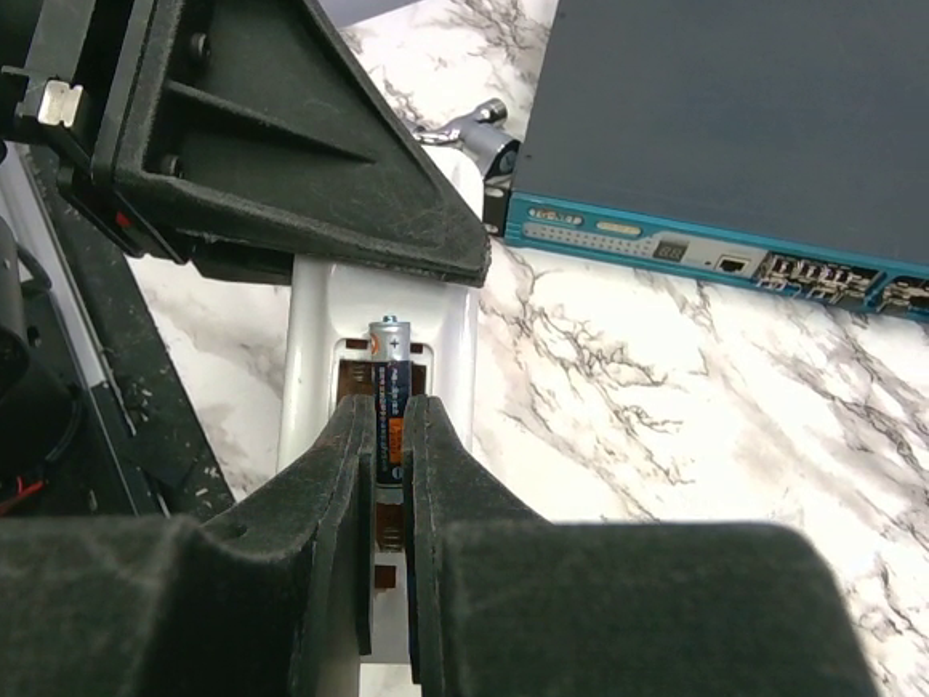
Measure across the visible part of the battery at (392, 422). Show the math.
Actual span ~ 3.9 cm
Edge pixels: (388, 316), (395, 487)
Span in pixels = sqrt((395 - 388)**2 + (487 - 316)**2) = 171 px
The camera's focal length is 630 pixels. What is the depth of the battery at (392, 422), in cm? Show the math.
Distance from the camera = focal length * actual span / span in pixels = 630 * 3.9 / 171 = 14.4 cm
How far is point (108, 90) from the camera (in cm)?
13.4
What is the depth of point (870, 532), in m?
0.297
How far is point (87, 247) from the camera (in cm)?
40.7
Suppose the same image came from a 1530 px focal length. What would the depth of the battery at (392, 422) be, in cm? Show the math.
Distance from the camera = focal length * actual span / span in pixels = 1530 * 3.9 / 171 = 34.9 cm
